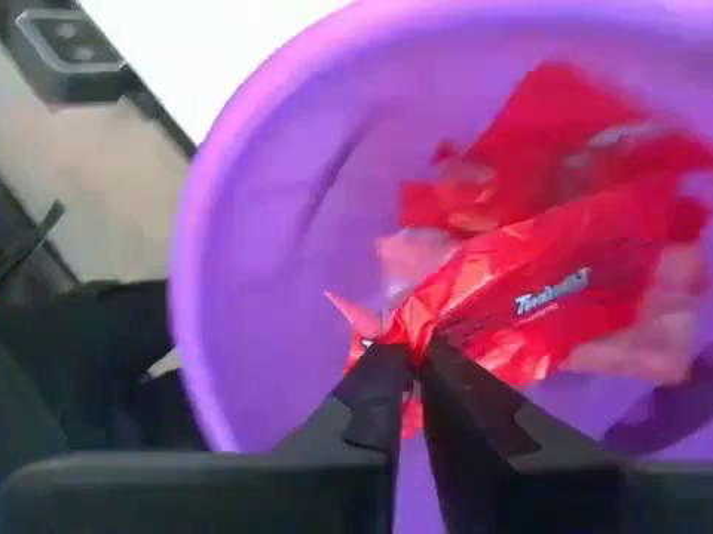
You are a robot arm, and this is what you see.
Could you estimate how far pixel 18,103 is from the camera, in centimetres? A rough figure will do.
~133 cm.

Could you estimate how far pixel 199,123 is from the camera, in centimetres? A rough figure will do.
~29 cm.

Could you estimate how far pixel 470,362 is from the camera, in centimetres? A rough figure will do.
~9 cm.

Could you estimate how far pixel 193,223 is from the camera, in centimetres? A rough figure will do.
~12 cm.

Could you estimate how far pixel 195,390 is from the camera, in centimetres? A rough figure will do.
~14 cm.

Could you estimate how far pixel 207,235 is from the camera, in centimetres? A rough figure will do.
~12 cm.

